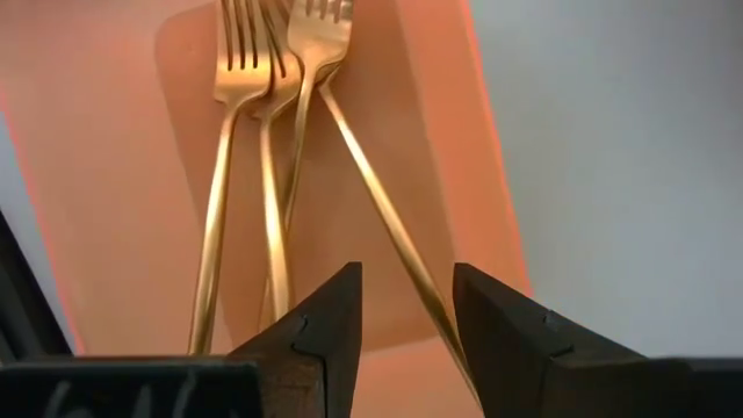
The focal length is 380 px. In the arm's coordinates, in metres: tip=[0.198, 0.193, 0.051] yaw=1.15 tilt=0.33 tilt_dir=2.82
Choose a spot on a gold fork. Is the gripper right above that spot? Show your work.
Gold fork: pixel (244, 53)
Spot straight below the gripper: (402, 253)
Offset right in the image ≈ -0.060 m
Offset up in the image ≈ 0.078 m
Image right, in the arm's axes = (cos(yaw), sin(yaw)) = (cos(1.15), sin(1.15)) = (0.408, 0.913)
Image up, in the arm's axes = (-sin(yaw), cos(yaw)) = (-0.913, 0.408)
Move = offset right * image right + offset up * image up = -0.060 * (0.408, 0.913) + 0.078 * (-0.913, 0.408) = (-0.096, -0.023) m
Goal = tip + move = (0.198, 0.193) + (-0.096, -0.023) = (0.102, 0.170) m
Distance to move = sqrt((-0.096)^2 + (-0.023)^2) = 0.099 m
Lined up (within 0.02 m)? 0.099 >= 0.02, so no
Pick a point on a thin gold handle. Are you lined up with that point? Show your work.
Thin gold handle: pixel (388, 210)
Spot straight below the gripper: (402, 253)
Offset right in the image ≈ -0.006 m
Offset up in the image ≈ 0.018 m
Image right, in the arm's axes = (cos(yaw), sin(yaw)) = (cos(1.15), sin(1.15)) = (0.408, 0.913)
Image up, in the arm's axes = (-sin(yaw), cos(yaw)) = (-0.913, 0.408)
Move = offset right * image right + offset up * image up = -0.006 * (0.408, 0.913) + 0.018 * (-0.913, 0.408) = (-0.019, 0.002) m
Goal = tip + move = (0.198, 0.193) + (-0.019, 0.002) = (0.179, 0.195) m
Distance to move = sqrt((-0.019)^2 + 0.002^2) = 0.019 m
Lined up (within 0.02 m)? 0.019 < 0.02, so yes
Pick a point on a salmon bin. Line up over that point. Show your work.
Salmon bin: pixel (112, 110)
Spot straight below the gripper: (402, 253)
Offset right in the image ≈ -0.126 m
Offset up in the image ≈ 0.062 m
Image right, in the arm's axes = (cos(yaw), sin(yaw)) = (cos(1.15), sin(1.15)) = (0.408, 0.913)
Image up, in the arm's axes = (-sin(yaw), cos(yaw)) = (-0.913, 0.408)
Move = offset right * image right + offset up * image up = -0.126 * (0.408, 0.913) + 0.062 * (-0.913, 0.408) = (-0.108, -0.090) m
Goal = tip + move = (0.198, 0.193) + (-0.108, -0.090) = (0.090, 0.103) m
Distance to move = sqrt((-0.108)^2 + (-0.090)^2) = 0.141 m
Lined up to begin with (within 0.02 m)? 0.141 >= 0.02, so no
